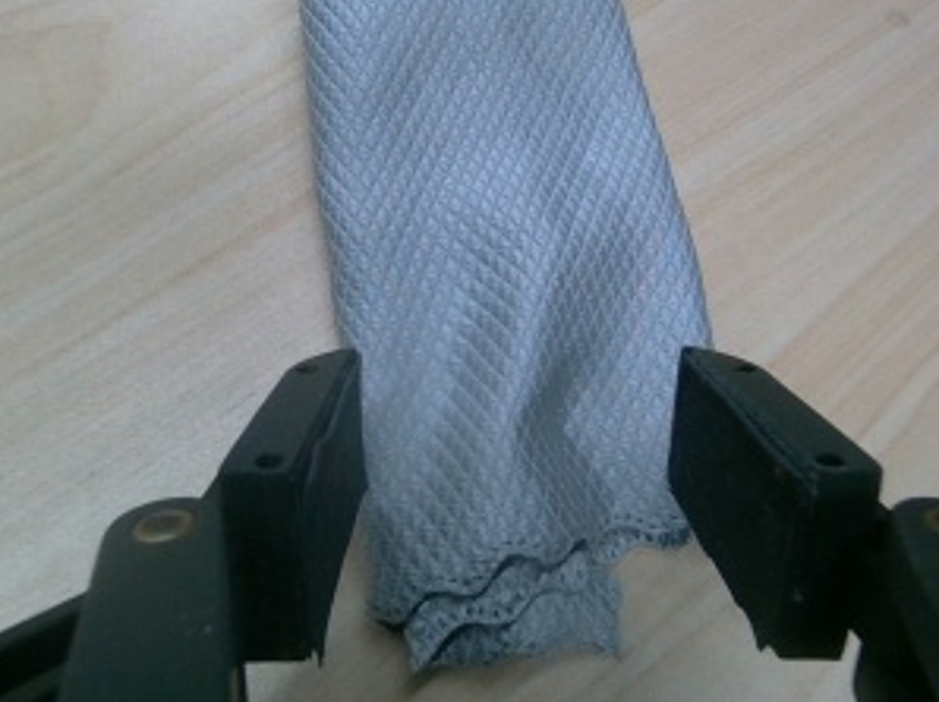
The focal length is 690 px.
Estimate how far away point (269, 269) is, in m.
0.137
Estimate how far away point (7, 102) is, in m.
0.143
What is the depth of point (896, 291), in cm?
15.3
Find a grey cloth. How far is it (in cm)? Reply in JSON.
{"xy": [521, 297], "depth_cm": 12.5}
